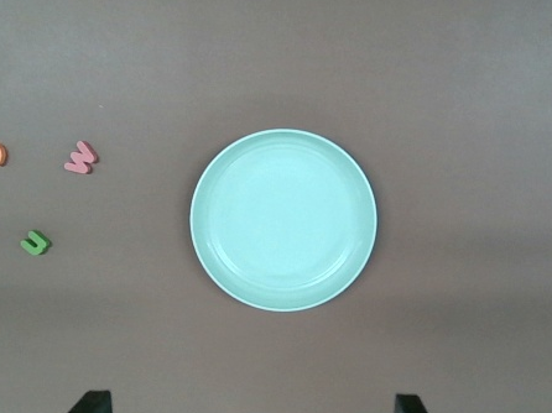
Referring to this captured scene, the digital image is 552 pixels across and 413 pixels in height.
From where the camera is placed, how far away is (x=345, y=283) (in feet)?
1.699

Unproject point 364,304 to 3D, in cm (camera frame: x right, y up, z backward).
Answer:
(10.2, -11.4, -54.5)

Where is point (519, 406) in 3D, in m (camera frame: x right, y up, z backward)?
(0.295, -0.243, -0.558)

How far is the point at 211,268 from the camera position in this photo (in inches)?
20.54

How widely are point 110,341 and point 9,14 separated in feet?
1.222

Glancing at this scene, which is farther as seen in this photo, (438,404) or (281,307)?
(438,404)

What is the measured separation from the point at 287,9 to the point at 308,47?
43 millimetres

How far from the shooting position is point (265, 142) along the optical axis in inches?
19.90

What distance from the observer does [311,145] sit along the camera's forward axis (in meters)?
0.504

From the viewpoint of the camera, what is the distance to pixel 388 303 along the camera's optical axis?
1.783 ft

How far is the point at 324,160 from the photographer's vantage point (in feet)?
1.677

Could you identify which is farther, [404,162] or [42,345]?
[42,345]

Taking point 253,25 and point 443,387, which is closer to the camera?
point 253,25

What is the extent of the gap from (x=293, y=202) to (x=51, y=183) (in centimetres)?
26.9

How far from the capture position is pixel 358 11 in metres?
0.496

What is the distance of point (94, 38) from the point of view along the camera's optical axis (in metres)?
0.509

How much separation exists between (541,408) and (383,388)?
0.644 ft

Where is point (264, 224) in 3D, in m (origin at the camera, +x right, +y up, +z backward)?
(-0.013, -0.020, -0.529)

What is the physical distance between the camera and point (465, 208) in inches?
20.63

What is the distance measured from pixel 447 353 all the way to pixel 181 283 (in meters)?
0.322

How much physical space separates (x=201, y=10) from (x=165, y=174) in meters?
0.175
